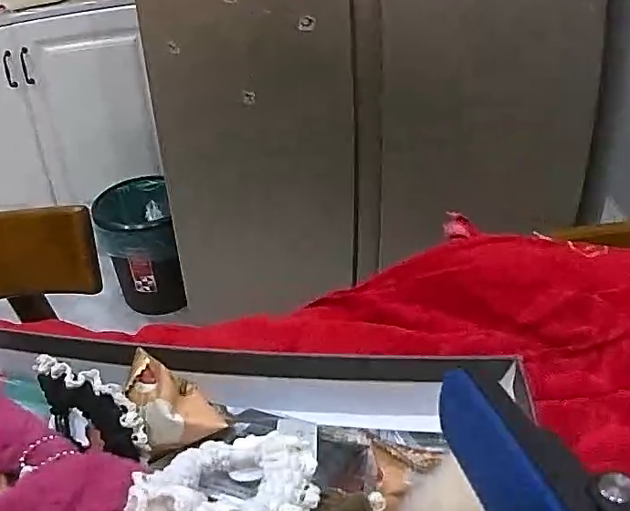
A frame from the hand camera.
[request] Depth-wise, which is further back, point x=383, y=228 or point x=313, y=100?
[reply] Point x=383, y=228
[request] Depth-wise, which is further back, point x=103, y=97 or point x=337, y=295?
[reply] Point x=103, y=97
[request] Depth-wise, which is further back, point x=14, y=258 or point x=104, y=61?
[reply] Point x=104, y=61
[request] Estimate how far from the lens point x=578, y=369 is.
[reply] 11.0 inches
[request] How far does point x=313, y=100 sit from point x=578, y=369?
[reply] 32.8 inches
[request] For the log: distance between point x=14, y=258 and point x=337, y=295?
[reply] 11.1 inches
